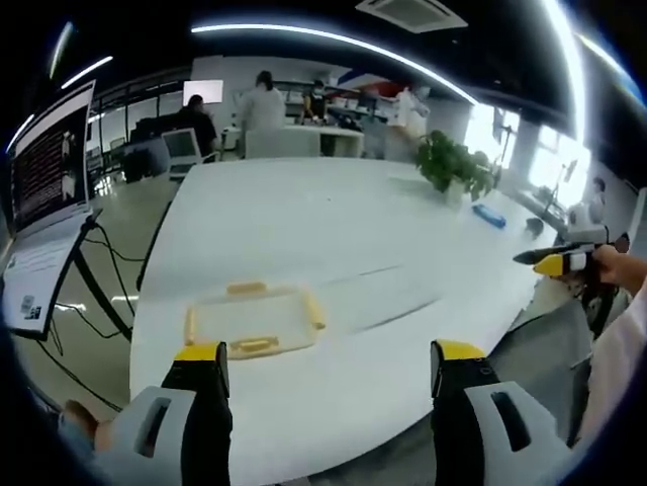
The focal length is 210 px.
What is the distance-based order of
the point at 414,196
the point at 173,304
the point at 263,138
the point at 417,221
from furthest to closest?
1. the point at 263,138
2. the point at 414,196
3. the point at 417,221
4. the point at 173,304

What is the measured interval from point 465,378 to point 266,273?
0.351 metres

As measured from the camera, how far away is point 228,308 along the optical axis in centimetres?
29.4

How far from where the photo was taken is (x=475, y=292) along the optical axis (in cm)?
38.7

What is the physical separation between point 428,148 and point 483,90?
197.56 inches

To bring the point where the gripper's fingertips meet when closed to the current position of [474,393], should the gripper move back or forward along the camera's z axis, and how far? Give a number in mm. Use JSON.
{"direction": "back", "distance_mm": 74}

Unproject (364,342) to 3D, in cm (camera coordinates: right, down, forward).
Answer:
(4.9, 14.2, 28.0)

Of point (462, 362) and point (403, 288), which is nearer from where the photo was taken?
point (462, 362)

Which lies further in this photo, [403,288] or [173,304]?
[403,288]

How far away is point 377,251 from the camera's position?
1.541 feet

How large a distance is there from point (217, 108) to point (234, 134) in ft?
6.051

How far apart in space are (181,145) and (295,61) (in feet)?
12.155

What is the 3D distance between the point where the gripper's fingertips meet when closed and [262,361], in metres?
0.173

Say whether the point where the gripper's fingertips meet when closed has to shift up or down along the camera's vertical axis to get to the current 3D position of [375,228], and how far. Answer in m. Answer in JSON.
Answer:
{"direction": "up", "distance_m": 0.088}

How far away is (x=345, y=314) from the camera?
1.049 ft

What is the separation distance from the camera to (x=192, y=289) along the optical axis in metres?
0.308

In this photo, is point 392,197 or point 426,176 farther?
point 426,176

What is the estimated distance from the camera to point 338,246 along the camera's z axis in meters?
0.465

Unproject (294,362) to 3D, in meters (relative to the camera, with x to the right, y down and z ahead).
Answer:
(-0.045, 0.154, 0.242)

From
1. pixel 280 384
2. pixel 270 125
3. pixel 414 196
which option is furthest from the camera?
pixel 270 125

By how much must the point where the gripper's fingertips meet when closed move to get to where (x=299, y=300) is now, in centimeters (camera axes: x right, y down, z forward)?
(-4.6, 4.1, 20.7)

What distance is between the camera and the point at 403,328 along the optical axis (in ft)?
0.999

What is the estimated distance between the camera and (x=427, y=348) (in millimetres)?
274

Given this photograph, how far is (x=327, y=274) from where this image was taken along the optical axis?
0.388m

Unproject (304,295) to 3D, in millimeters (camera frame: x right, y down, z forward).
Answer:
(-41, 85, 341)

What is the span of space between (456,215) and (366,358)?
0.713 m

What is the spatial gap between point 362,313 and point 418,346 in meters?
0.105
